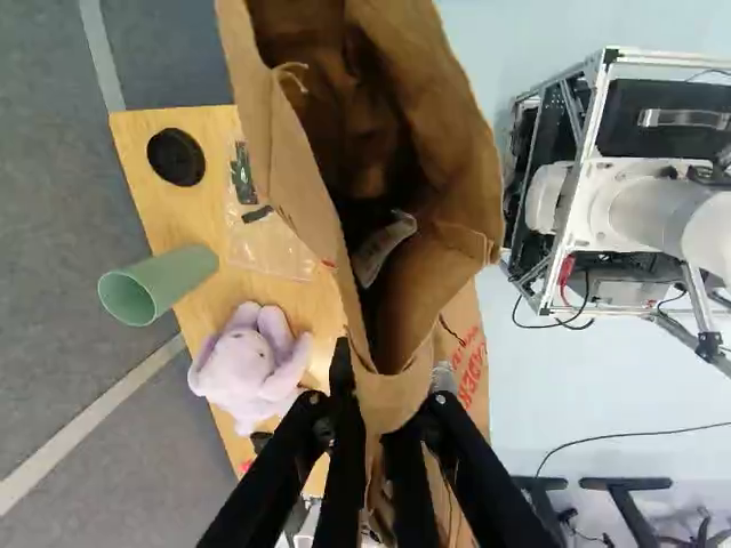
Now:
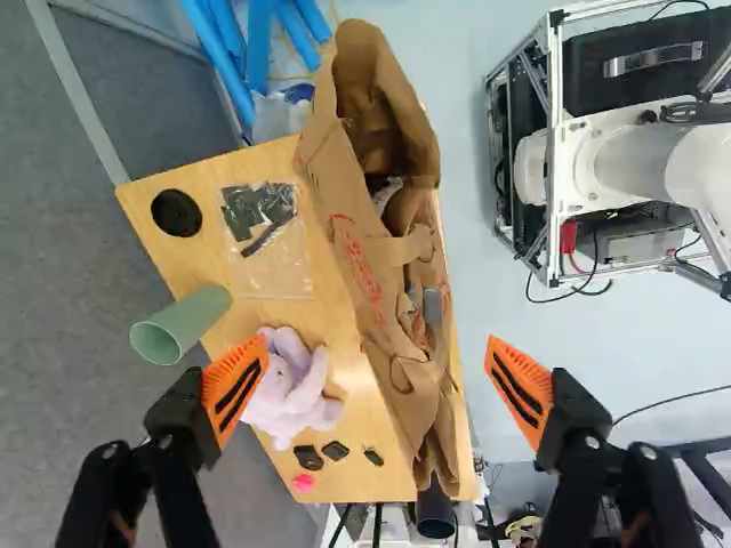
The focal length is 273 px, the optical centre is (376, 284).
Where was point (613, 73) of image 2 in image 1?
[646, 123]
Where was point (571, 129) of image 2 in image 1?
[598, 167]
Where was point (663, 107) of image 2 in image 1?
[690, 167]
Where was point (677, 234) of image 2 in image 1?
[662, 287]
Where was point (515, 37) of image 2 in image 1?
[552, 65]
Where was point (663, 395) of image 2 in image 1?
[605, 432]
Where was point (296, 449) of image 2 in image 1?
[254, 434]
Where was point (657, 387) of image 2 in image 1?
[602, 424]
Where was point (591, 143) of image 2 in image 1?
[613, 185]
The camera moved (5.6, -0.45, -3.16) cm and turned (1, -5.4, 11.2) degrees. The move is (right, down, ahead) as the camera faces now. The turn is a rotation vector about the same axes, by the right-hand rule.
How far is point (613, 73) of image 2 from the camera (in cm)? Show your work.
In image 1: (646, 123)
Lens distortion: too large to triangulate
Depth by eye ≈ 50.8 cm
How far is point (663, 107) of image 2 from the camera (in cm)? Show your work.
In image 1: (690, 167)
Lens distortion: too large to triangulate
Depth by eye ≈ 48.1 cm
